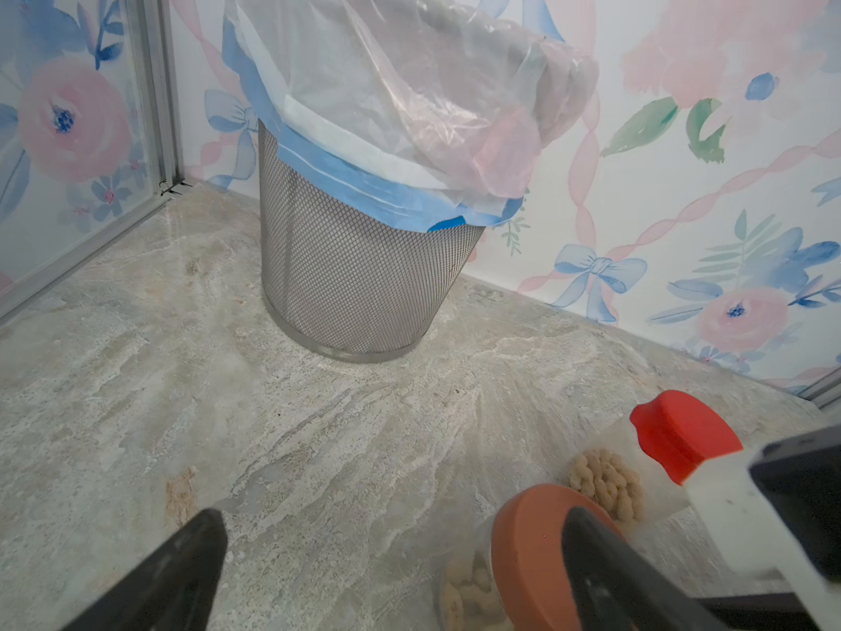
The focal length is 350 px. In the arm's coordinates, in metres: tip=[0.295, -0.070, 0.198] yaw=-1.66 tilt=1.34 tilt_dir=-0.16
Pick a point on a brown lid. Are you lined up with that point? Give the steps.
Brown lid: at (530, 572)
Going straight down, the gripper lands: below the picture
Gap right in the picture ≈ 0.096 m
Gap up in the picture ≈ 0.018 m
Picture right, in the arm's axes = (cos(yaw), sin(yaw)) = (cos(-1.66), sin(-1.66)) = (-0.089, -0.996)
Picture up, in the arm's axes = (-sin(yaw), cos(yaw)) = (0.996, -0.089)
Move = gap right × picture right + gap up × picture up = 0.096 × (-0.089, -0.996) + 0.018 × (0.996, -0.089) = (0.009, -0.097) m
New position = tip + move = (0.295, -0.070) + (0.009, -0.097) = (0.304, -0.167) m
Length of the move = √(0.009² + (-0.097)²) = 0.097 m
Lined up (within 0.02 m)? 0.097 ≥ 0.02, so no
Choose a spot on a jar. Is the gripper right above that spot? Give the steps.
Jar: at (635, 465)
Going straight down, the gripper lands: below the picture
Gap right in the picture ≈ 0.235 m
Gap up in the picture ≈ 0.104 m
Picture right, in the arm's axes = (cos(yaw), sin(yaw)) = (cos(-1.66), sin(-1.66)) = (-0.089, -0.996)
Picture up, in the arm's axes = (-sin(yaw), cos(yaw)) = (0.996, -0.089)
Move = gap right × picture right + gap up × picture up = 0.235 × (-0.089, -0.996) + 0.104 × (0.996, -0.089) = (0.083, -0.243) m
New position = tip + move = (0.295, -0.070) + (0.083, -0.243) = (0.378, -0.313) m
Length of the move = √(0.083² + (-0.243)²) = 0.257 m
Lined up (within 0.02 m)? 0.257 ≥ 0.02, so no
